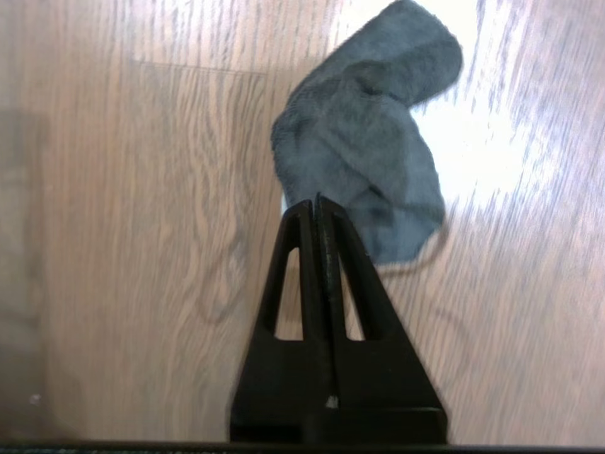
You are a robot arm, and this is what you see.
[INFO] farther from lens, the cloth at [362, 144] or the spot at pixel [439, 323]: The spot at pixel [439, 323]
[INFO] closer: the spot at pixel [574, 48] or the spot at pixel [44, 127]: The spot at pixel [574, 48]
[INFO] the spot at pixel [210, 222] range from camera: 37.6 centimeters
